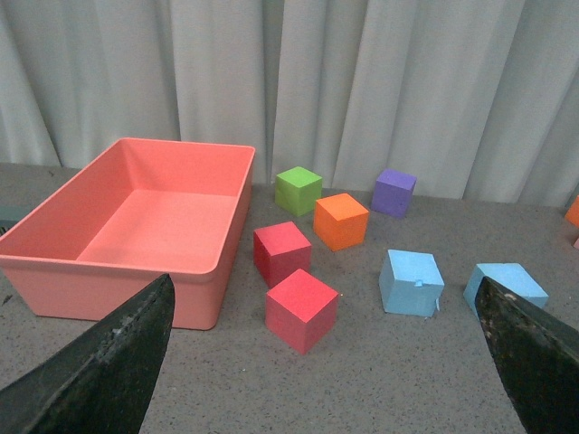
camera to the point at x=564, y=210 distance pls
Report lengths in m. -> 0.717 meters
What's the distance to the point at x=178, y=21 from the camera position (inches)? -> 23.2 inches
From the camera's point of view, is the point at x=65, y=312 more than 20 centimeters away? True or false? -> True
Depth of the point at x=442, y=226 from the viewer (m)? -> 0.639 meters
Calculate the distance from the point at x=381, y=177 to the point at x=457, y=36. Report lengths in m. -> 0.251 meters
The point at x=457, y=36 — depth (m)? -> 0.570 meters
